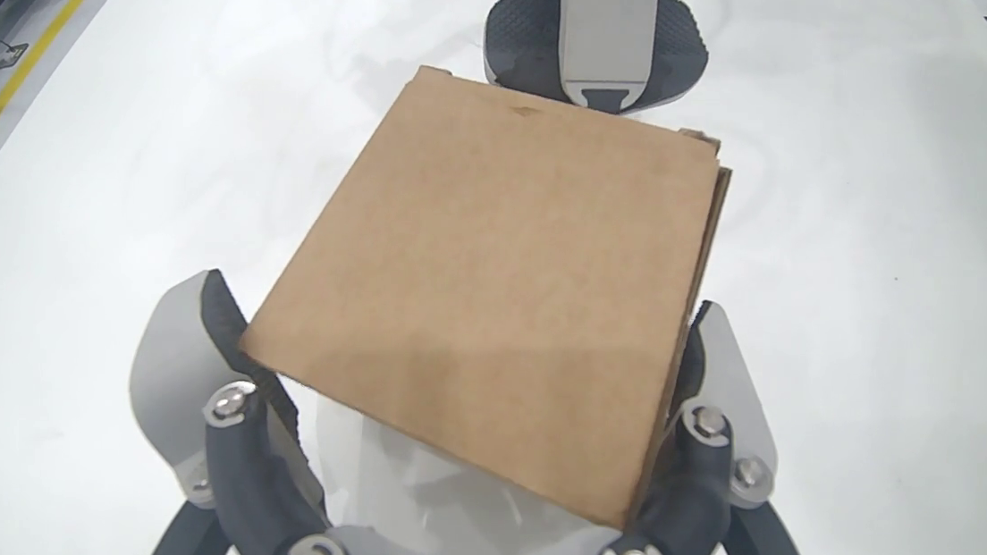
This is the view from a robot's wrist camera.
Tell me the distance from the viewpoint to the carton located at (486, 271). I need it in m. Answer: 0.092
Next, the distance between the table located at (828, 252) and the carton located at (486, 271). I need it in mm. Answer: 162
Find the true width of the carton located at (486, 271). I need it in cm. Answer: 8.5
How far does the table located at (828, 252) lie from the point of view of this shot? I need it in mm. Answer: 170
